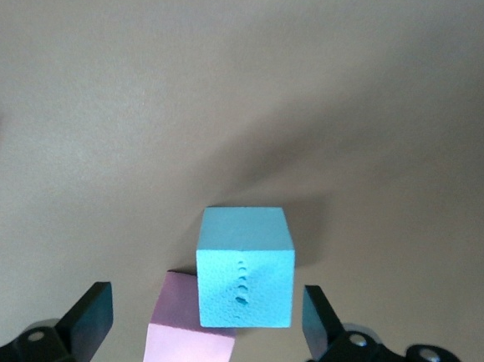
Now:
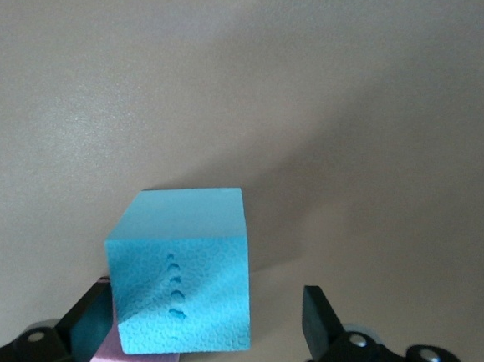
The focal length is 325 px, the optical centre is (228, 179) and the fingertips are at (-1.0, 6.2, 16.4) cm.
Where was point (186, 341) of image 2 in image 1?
[246, 319]
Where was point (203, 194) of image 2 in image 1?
[255, 213]
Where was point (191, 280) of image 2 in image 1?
[253, 278]
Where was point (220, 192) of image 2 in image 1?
[267, 211]
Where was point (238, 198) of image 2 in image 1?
[282, 217]
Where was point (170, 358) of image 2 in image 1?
[231, 330]
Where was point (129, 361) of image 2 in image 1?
[203, 332]
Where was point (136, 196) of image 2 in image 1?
[205, 212]
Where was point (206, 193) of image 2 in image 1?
[257, 211]
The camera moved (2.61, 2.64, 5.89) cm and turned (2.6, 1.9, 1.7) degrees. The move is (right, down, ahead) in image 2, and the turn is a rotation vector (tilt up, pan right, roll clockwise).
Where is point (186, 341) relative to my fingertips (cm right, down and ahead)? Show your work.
Match in image 1: (246, 319)
Lens distortion: small
With the camera's turn undone = (246, 319) rotated by (-2.6, -1.9, -1.7) degrees = (240, 336)
Parallax in x = 240 − 186 = 54 px
Pixels from centre = 240 − 228 = 12 px
Depth = (focal length × move right − pixels from centre × move ahead) / parallax = (325 × 2.61 − 12 × 5.89) / 54 = (848.25 − 70.68) / 54 = 777.57 / 54 = 14.4 cm
Right of the camera = (x − centre x) × depth / focal length = (186 − 228) × 14.4 / 325 = -1.9 cm
Down from the camera = (y − centre y) × depth / focal length = (341 − 179) × 14.4 / 325 = 7.2 cm
From the fingertips = (right, down, depth) − fingertips = (-1.9, 7.2, 14.4) − (-1.0, 6.2, 16.4) = (-0.9, 1.0, -2.0) cm
Is that point where the fingertips would close? yes
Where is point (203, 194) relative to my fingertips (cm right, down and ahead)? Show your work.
Match in image 1: (255, 213)
Lens distortion: small
With the camera's turn undone = (255, 213) rotated by (-2.6, -1.9, -1.7) degrees = (246, 227)
Parallax in x = 246 − 203 = 43 px
Pixels from centre = 246 − 228 = 18 px
Depth = (focal length × move right − pixels from centre × move ahead) / parallax = (325 × 2.61 − 18 × 5.89) / 43 = (848.25 − 106.02) / 43 = 742.23 / 43 = 17.3 cm
Right of the camera = (x − centre x) × depth / focal length = (203 − 228) × 17.3 / 325 = -1.3 cm
Down from the camera = (y − centre y) × depth / focal length = (194 − 179) × 17.3 / 325 = 0.8 cm
From the fingertips = (right, down, depth) − fingertips = (-1.3, 0.8, 17.3) − (-1.0, 6.2, 16.4) = (-0.3, -5.4, 0.9) cm
Is that point where the fingertips would close? no
